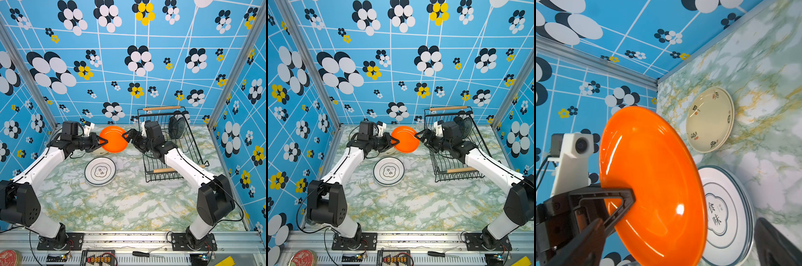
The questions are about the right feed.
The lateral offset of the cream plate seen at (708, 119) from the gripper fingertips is 3.2 in right.
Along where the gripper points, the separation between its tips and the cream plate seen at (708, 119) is 12.5 in.
